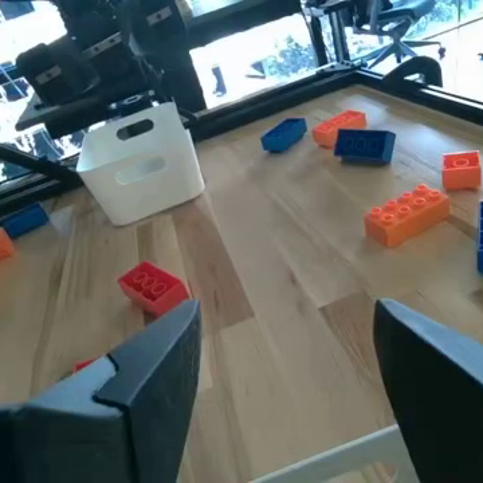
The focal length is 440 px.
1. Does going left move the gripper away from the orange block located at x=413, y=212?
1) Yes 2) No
1
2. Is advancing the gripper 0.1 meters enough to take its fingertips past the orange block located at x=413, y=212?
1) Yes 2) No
2
